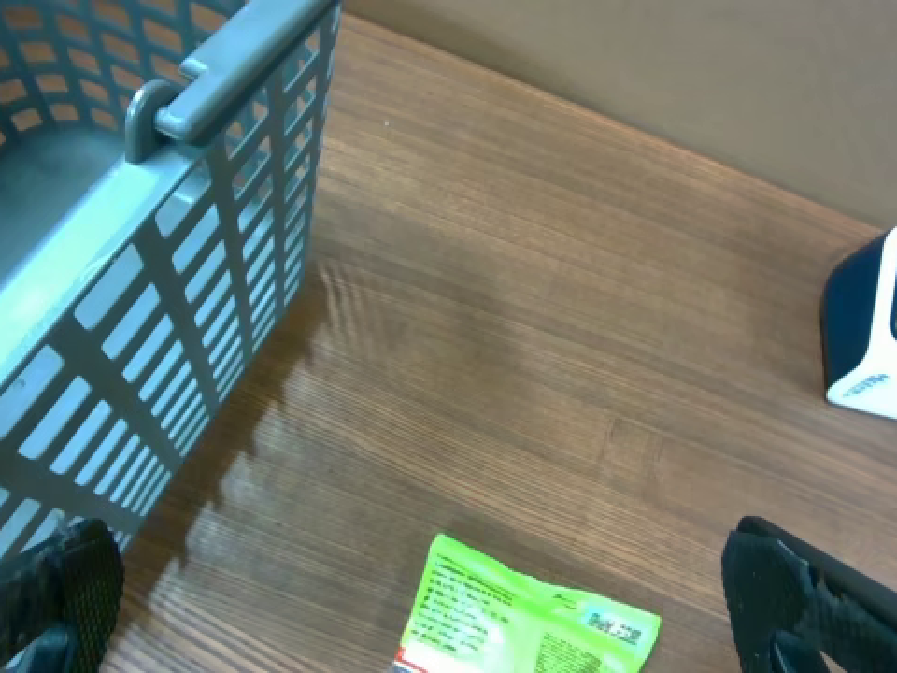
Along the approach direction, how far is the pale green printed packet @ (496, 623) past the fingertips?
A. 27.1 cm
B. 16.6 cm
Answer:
B
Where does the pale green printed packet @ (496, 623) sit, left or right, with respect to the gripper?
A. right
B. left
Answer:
A
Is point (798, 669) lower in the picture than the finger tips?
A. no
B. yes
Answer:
B
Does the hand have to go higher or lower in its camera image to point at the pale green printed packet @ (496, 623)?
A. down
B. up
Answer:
A
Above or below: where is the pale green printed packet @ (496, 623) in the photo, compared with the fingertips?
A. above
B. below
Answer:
B
